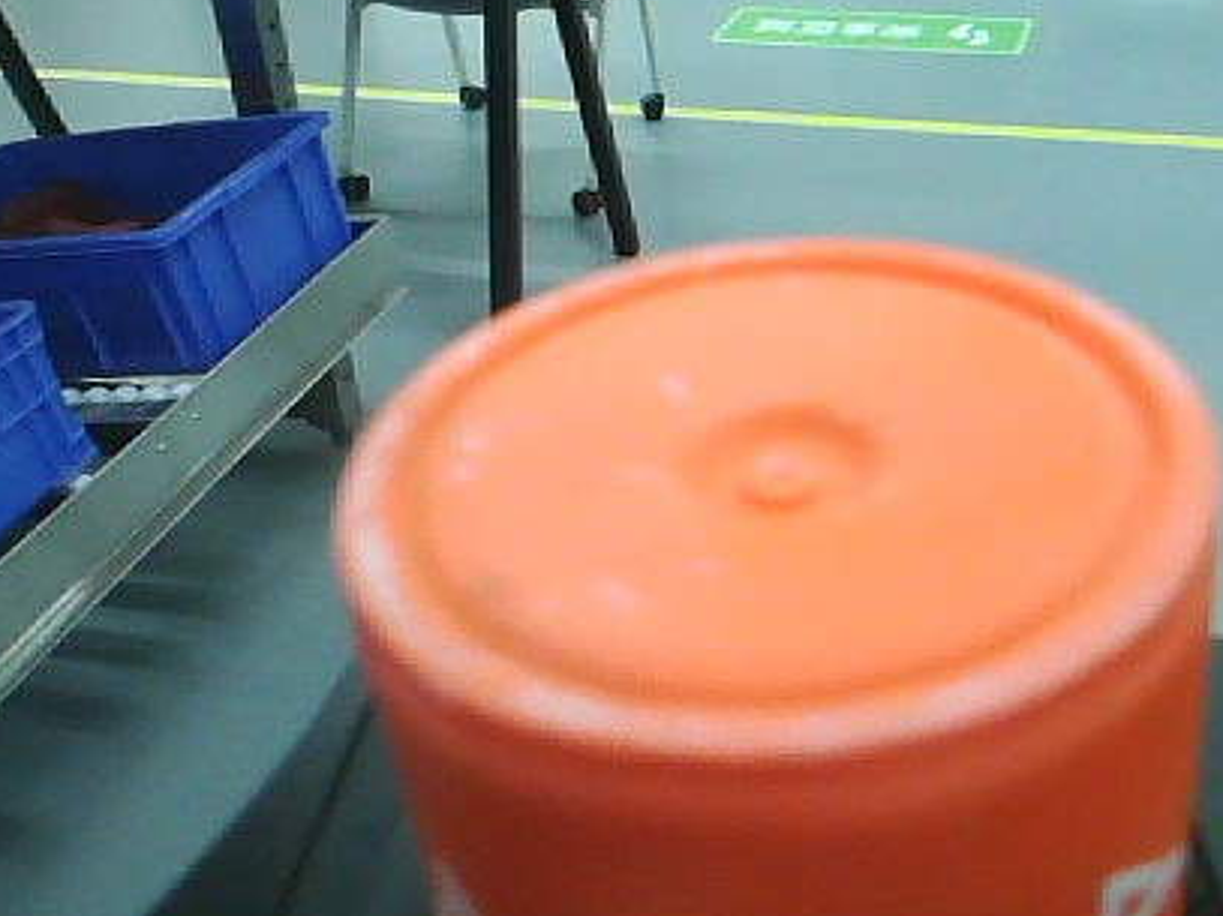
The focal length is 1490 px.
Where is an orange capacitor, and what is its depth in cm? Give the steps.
Pixel: (791, 656)
Opposite edges: (368, 672), (1206, 672)
Size in pixels = 1206 - 368 = 838 px
Actual size ≈ 4.2 cm
Depth = focal length * actual size / size in pixels = 1490 * 4.2 / 838 = 7.5 cm
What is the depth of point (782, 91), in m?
3.275
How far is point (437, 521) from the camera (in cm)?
7.8
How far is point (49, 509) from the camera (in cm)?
142.4
